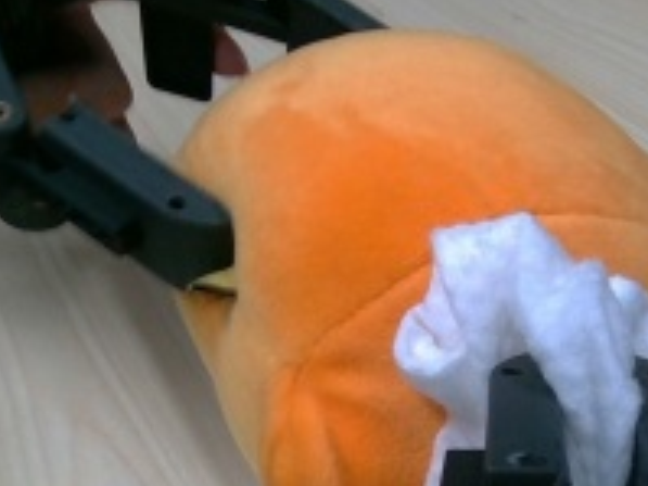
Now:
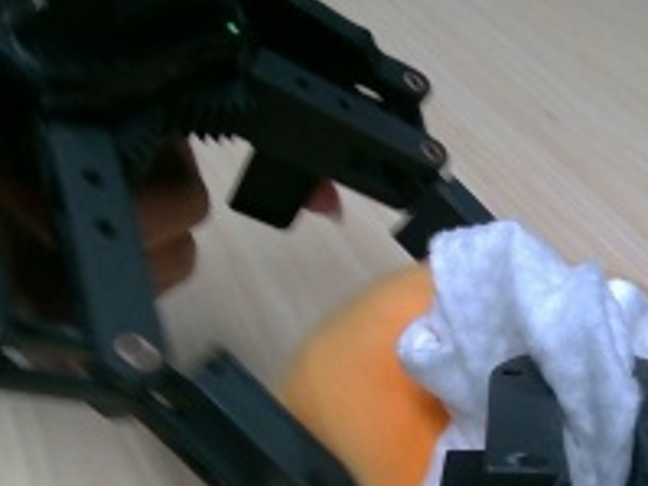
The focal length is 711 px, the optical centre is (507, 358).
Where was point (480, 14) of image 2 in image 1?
out of view
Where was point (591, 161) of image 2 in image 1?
[562, 51]
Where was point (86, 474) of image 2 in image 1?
[64, 403]
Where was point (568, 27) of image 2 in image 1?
out of view
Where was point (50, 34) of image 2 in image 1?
out of view
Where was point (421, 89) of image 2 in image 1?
out of view
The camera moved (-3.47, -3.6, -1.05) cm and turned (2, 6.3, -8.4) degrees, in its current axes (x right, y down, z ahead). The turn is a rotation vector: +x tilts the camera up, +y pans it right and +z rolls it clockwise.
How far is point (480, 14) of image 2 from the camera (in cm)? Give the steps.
In image 1: out of view, so can't triangulate
Depth: about 49.4 cm
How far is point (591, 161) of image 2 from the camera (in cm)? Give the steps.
In image 1: (562, 51)
Lens distortion: small
With the camera's turn undone = (562, 51) rotated by (-2, -6.3, 8.4) degrees = (525, 87)
Disparity in y = 87 - 161 = -74 px
Pixels from centre = 87 - 358 = -271 px
Depth = (focal length * move down - pixels from centre * move ahead) / disparity = (711 * (-3.6) - (-271) * (-1.05)) / (-74) = (-2559.6 - 284.55) / (-74) = -2844.15 / (-74) = 38.4 cm
